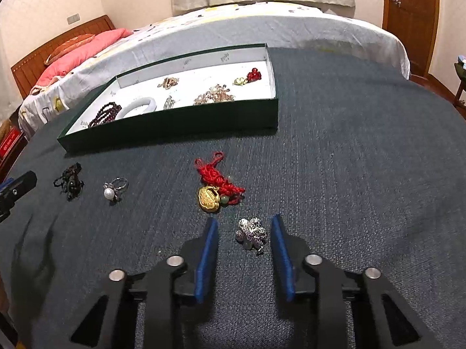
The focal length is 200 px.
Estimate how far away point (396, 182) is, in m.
0.136
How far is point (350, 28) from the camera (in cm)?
37.0
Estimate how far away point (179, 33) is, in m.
0.445
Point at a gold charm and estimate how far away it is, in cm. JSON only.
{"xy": [212, 190], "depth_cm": 14.7}
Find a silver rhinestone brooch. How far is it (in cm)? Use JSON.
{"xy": [251, 235], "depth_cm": 12.0}
